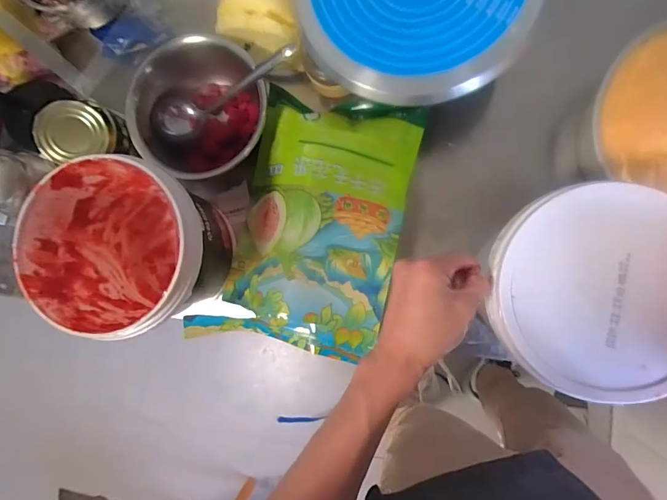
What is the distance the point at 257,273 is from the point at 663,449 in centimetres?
115.1

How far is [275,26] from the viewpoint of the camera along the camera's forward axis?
0.527m

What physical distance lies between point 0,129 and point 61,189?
0.363 metres

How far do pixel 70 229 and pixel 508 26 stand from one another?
0.586 meters

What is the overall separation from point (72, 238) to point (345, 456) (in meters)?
0.449

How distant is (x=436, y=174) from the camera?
0.590 m

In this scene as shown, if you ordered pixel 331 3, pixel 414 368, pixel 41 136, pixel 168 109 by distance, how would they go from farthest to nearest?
pixel 168 109, pixel 41 136, pixel 331 3, pixel 414 368

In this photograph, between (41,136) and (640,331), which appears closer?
(640,331)

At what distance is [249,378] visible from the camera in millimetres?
1437

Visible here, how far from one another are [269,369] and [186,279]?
41.51 inches

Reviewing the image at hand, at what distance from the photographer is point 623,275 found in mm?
374

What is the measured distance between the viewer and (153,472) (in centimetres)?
144.5

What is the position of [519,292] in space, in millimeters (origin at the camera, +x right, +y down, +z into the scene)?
(177, 41, 388)

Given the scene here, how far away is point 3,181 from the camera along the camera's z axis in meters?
0.590

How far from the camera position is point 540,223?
38.5 cm

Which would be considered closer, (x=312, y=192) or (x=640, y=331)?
(x=640, y=331)

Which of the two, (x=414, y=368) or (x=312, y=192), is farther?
(x=312, y=192)

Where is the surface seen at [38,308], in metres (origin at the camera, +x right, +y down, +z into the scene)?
(-0.324, 0.064, 0.449)

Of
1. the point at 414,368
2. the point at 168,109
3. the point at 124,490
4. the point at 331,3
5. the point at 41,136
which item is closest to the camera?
the point at 414,368

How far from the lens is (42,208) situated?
1.560ft

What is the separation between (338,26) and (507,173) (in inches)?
12.15

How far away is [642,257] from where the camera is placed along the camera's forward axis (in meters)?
0.371

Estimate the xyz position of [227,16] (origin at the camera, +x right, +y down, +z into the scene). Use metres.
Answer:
(-0.138, -0.305, 0.534)
